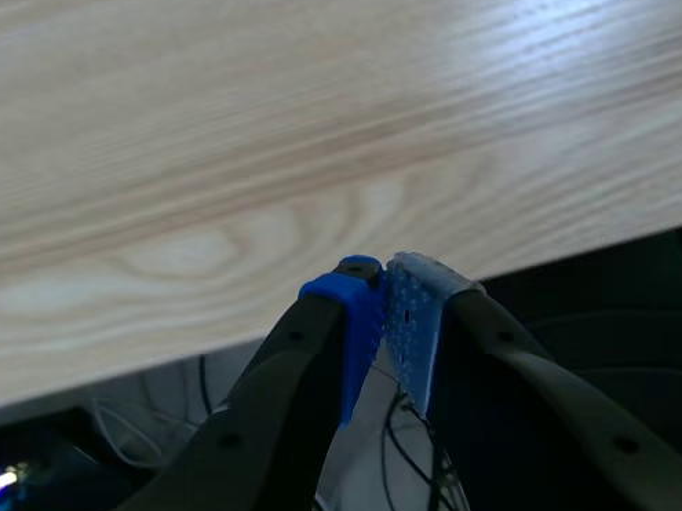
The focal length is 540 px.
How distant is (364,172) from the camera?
6.29 inches

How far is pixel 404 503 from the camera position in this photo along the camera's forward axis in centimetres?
83.6

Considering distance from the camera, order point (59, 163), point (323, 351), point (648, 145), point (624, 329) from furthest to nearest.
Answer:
point (624, 329), point (59, 163), point (648, 145), point (323, 351)

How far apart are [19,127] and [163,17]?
0.059 meters

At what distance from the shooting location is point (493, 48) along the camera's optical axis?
0.523ft

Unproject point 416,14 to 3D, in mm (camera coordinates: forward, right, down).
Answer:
(163, 23, -73)

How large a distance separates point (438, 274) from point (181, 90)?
0.107 m

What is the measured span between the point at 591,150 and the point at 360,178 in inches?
2.60

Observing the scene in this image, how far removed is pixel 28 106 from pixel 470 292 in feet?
0.514

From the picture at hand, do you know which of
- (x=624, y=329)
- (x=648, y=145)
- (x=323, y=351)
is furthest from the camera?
(x=624, y=329)

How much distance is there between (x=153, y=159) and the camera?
16.8 cm

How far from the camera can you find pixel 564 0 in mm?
158

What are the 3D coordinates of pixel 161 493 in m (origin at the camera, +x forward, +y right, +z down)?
(0.058, -0.019, 0.026)

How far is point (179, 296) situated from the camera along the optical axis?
0.531 feet

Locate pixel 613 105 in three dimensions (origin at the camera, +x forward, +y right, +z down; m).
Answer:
(0.153, 0.078, -0.043)

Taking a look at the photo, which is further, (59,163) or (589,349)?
(589,349)

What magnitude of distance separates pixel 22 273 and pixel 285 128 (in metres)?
0.094

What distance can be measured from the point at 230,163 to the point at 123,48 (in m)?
0.054

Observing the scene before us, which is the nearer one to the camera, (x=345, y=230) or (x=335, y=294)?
(x=335, y=294)

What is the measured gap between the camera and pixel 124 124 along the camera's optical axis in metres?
0.171

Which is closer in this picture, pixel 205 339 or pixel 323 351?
pixel 323 351

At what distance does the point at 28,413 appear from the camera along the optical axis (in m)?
0.879

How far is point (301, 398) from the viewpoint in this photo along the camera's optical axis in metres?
0.080
